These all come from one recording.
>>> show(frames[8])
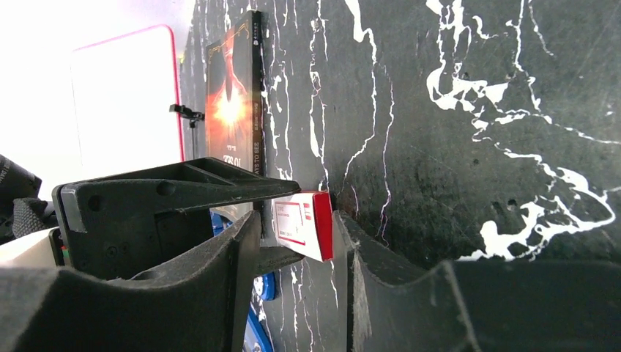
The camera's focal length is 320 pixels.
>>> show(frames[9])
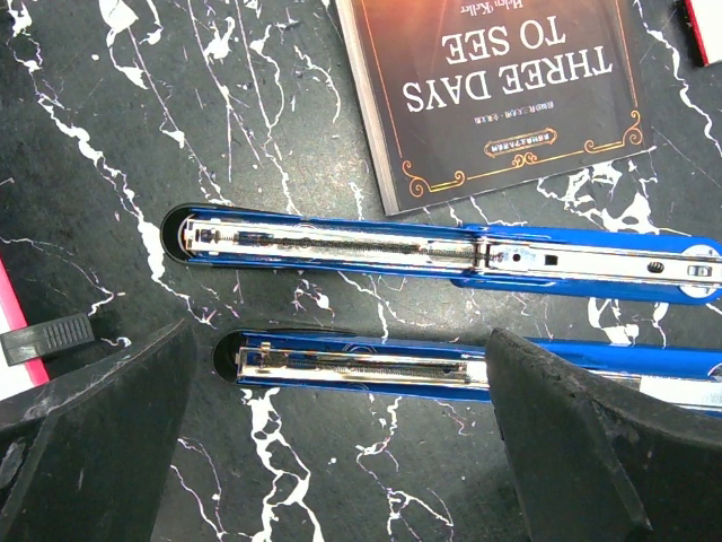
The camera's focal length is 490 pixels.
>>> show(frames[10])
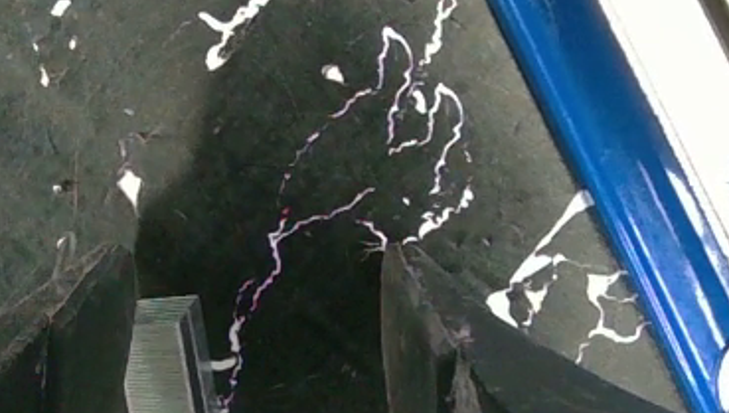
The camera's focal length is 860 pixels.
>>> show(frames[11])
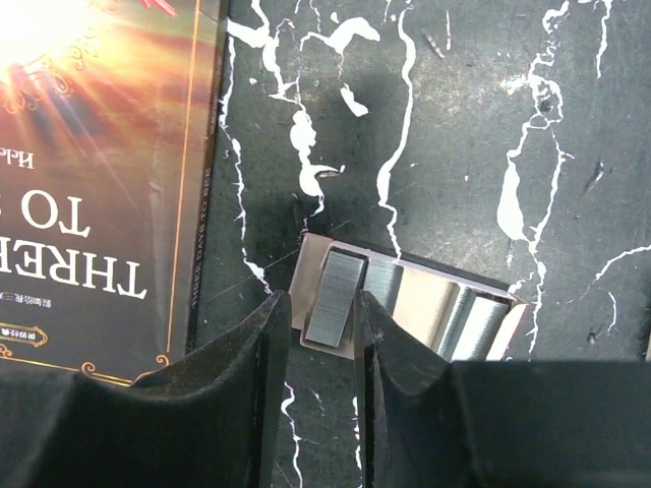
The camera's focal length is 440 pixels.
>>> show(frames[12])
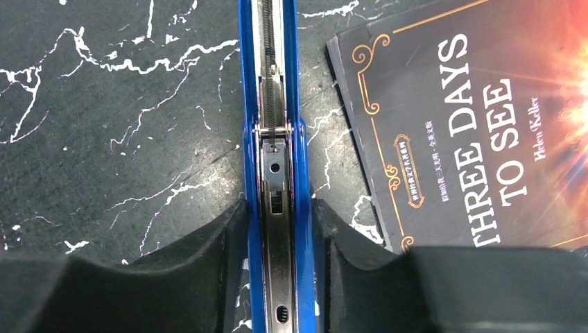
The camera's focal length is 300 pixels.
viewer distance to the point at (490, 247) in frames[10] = 15.2 cm
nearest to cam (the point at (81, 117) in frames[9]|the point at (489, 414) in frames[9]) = the point at (81, 117) in frames[9]
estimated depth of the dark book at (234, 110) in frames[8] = 33.5 cm
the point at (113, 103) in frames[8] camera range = 60.7 cm
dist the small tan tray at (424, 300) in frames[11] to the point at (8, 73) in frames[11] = 15.3 cm
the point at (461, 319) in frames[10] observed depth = 10.7 cm
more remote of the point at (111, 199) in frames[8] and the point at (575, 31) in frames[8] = the point at (111, 199) in frames[8]
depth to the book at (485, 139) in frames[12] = 14.7 cm
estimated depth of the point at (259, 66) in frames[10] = 14.8 cm
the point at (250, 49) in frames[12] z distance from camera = 13.3 cm
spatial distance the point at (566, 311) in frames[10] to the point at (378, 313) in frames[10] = 3.3 cm
